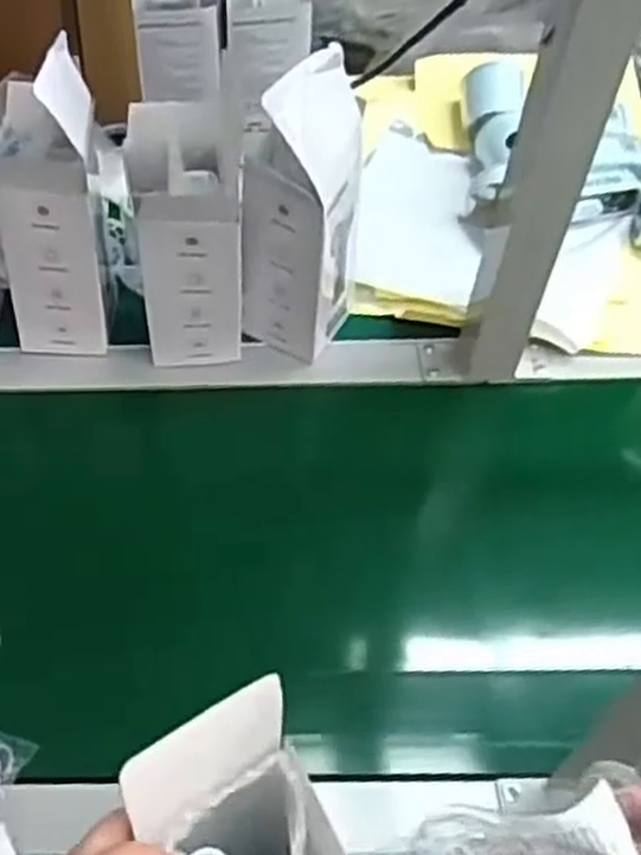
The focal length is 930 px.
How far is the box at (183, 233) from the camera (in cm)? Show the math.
Endpoints: (181, 102), (183, 366)
Actual size: about 19.5 cm
Size in the image = sqrt((183 - 181)^2 + (366 - 102)^2) = 264 px
Distance from the camera = focal length * actual size / size in the image = 930 * 19.5 / 264 = 68.7 cm
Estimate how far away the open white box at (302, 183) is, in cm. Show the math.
Endpoints: (333, 43), (306, 362)
Actual size: about 23.2 cm
Size in the image = sqrt((333 - 306)^2 + (362 - 43)^2) = 320 px
Distance from the camera = focal length * actual size / size in the image = 930 * 23.2 / 320 = 67.4 cm
